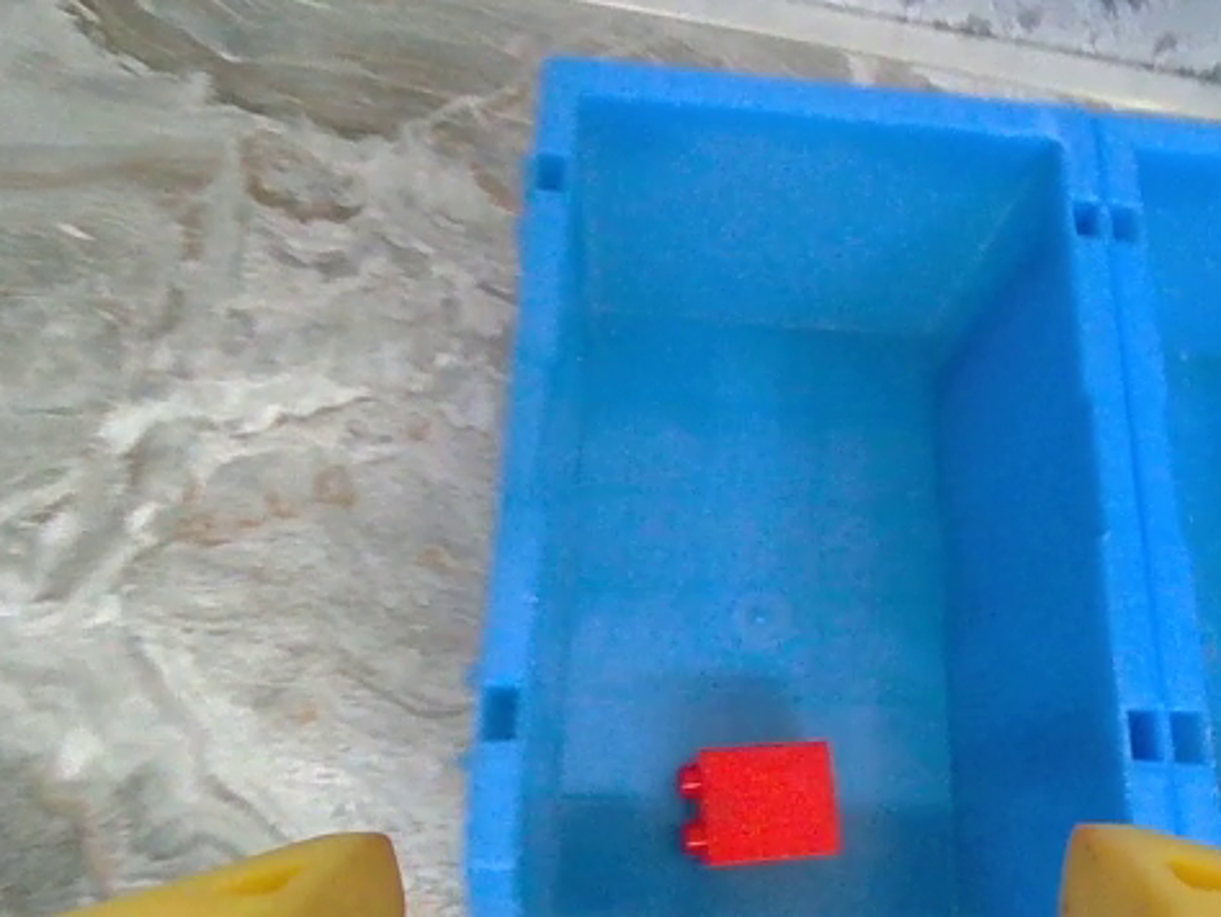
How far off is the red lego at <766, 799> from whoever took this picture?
28.6 centimeters

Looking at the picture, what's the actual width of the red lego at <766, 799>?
4.0 centimeters

